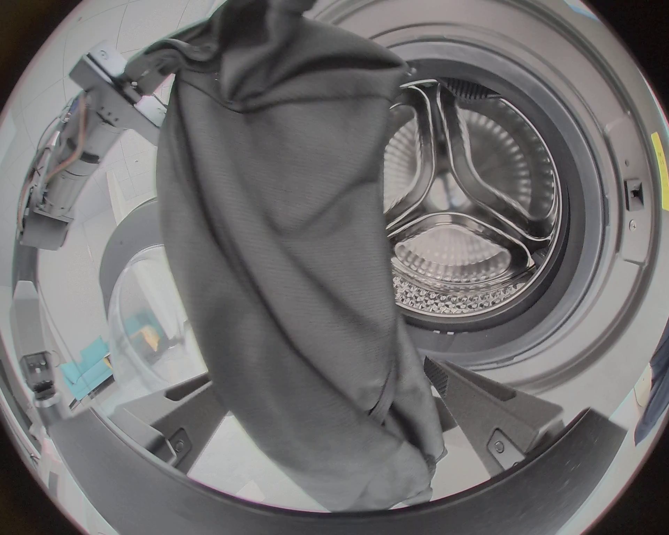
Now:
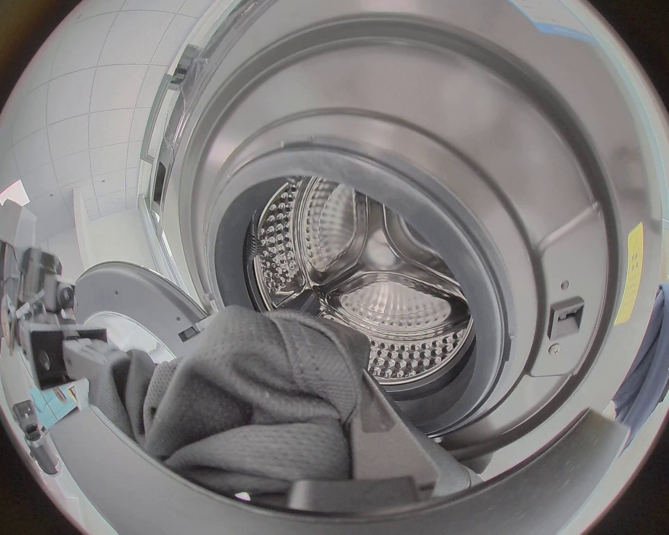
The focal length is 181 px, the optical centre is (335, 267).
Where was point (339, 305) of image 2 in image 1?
[394, 255]
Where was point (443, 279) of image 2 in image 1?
[505, 224]
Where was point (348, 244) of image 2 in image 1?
[410, 186]
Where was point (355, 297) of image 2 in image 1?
[412, 244]
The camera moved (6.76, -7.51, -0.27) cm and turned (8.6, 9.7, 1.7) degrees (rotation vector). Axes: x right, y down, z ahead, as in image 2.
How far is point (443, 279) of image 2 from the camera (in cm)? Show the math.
Same point in image 1: (505, 224)
Lens distortion: too large to triangulate
Depth ≈ 34.8 cm
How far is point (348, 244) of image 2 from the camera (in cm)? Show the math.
Same point in image 1: (410, 186)
Lens distortion: too large to triangulate
Depth ≈ 42.0 cm
